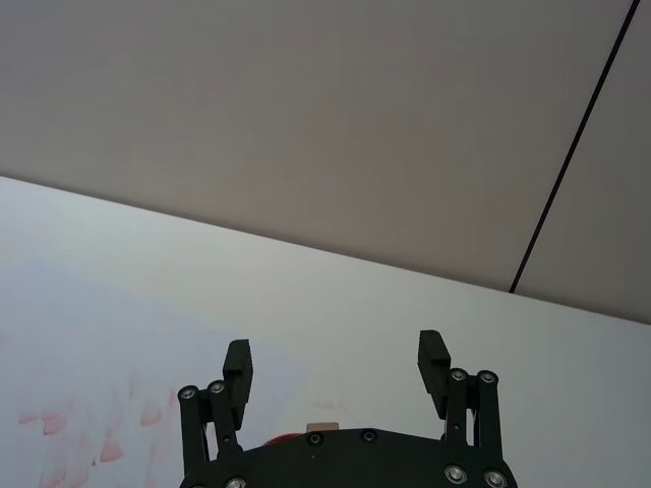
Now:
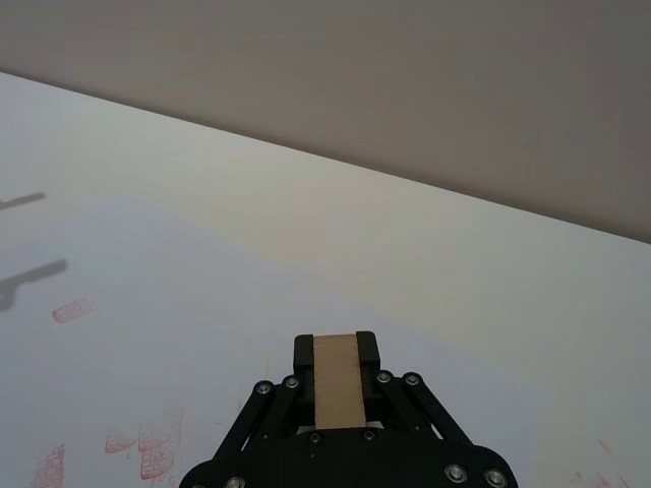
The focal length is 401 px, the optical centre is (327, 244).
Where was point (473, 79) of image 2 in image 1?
[289, 163]
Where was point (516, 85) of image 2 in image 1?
[315, 167]
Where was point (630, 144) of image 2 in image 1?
[387, 203]
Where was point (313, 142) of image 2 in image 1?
[188, 207]
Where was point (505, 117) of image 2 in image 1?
[313, 187]
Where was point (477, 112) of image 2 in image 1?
[296, 184]
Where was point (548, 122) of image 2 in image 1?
[339, 190]
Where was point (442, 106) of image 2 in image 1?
[273, 180]
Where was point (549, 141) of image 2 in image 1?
[343, 202]
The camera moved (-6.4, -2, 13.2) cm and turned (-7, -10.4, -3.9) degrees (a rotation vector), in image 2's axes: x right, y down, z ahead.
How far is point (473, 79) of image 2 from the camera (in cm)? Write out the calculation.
Same point in image 1: (289, 163)
Lens distortion: small
Without the rotation = (289, 163) rotated by (7, 10.4, 3.9) degrees = (369, 110)
Parallax in x = 369 - 473 = -104 px
Pixels from centre = 369 - 327 = 42 px
Depth = (focal length · move right - pixels from centre · move ahead) / parallax = (401 · (-6.4) - 42 · 13.2) / (-104) = (-2566.4 - 554.4) / (-104) = -3120.8 / (-104) = 30.0 cm
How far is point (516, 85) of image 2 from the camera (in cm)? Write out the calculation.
Same point in image 1: (315, 167)
Lens distortion: small
Without the rotation = (315, 167) rotated by (7, 10.4, 3.9) degrees = (396, 115)
Parallax in x = 396 - 516 = -120 px
Pixels from centre = 396 - 327 = 69 px
Depth = (focal length · move right - pixels from centre · move ahead) / parallax = (401 · (-6.4) - 69 · 13.2) / (-120) = (-2566.4 - 910.8) / (-120) = -3477.2 / (-120) = 29.0 cm
